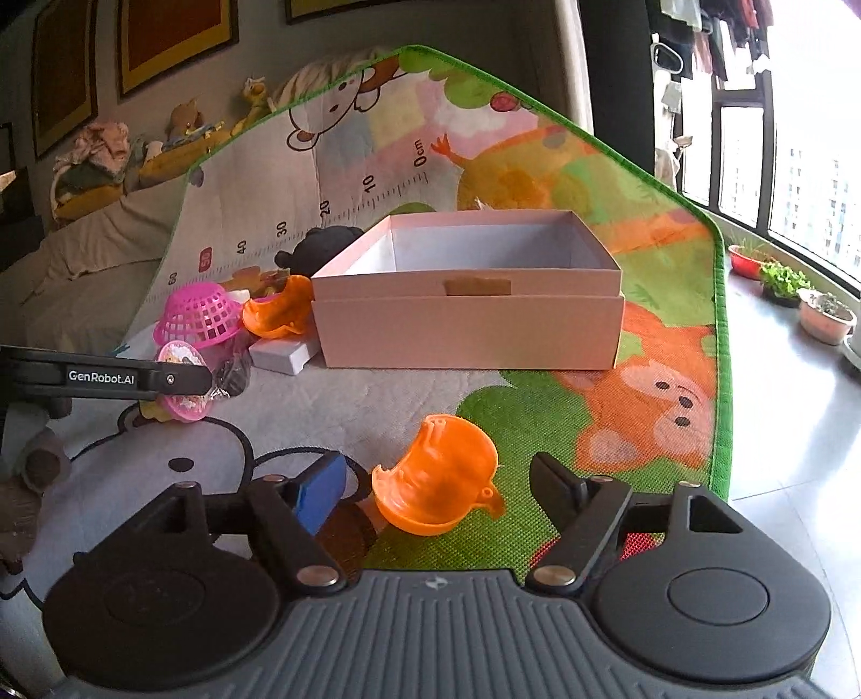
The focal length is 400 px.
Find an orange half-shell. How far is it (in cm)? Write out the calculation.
Location: (436, 473)
Edges: (373, 493), (497, 455)
Apparent size = √((497 - 373)² + (493 - 455)²) = 130 px
Actual size ≈ 4.5 cm
Depth = focal length × actual size / apparent size = 400 × 4.5 / 130 = 13.8 cm
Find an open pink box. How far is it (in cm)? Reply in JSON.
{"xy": [468, 333], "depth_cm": 24.7}
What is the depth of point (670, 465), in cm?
17.3
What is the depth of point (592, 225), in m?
0.445
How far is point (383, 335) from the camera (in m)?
0.256
